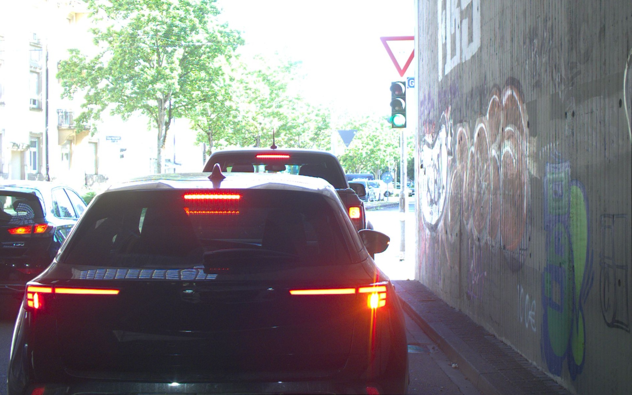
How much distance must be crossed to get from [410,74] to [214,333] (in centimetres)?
1550

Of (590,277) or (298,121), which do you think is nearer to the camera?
(590,277)

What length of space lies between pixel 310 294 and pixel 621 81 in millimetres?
2742

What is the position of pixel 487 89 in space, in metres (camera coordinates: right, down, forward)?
(1.68, -1.00, 10.89)

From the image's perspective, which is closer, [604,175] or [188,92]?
[604,175]

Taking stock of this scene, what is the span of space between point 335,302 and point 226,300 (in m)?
0.45

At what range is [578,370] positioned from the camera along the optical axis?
738 cm

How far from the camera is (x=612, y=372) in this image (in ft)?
21.5

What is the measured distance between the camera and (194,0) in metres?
54.6

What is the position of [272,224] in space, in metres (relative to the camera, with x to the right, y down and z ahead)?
(-0.19, 0.14, 4.99)

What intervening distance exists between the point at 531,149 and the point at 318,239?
4.30m

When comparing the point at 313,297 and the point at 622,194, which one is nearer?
the point at 313,297

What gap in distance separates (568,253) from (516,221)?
184 cm

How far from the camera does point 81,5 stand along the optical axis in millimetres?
61627

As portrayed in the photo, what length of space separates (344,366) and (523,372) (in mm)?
4068

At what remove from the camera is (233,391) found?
4.53 m

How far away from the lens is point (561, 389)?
300 inches

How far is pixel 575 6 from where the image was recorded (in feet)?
24.4

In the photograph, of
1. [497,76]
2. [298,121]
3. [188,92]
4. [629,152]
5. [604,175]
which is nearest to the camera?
[629,152]

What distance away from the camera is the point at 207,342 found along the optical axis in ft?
14.9

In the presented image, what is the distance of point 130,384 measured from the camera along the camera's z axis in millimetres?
4557

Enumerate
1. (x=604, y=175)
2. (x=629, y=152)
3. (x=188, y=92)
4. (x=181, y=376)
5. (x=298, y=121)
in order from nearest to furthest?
(x=181, y=376), (x=629, y=152), (x=604, y=175), (x=188, y=92), (x=298, y=121)

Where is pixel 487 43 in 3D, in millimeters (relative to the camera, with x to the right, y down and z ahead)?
(1671, -1434, 10829)
